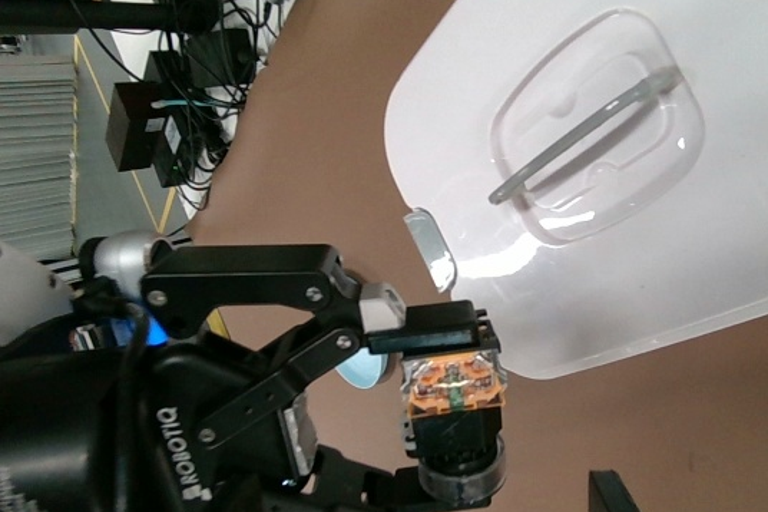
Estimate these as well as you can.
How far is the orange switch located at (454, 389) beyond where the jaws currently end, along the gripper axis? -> Estimated 4.0cm.
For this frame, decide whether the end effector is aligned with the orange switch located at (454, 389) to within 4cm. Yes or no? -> Yes.
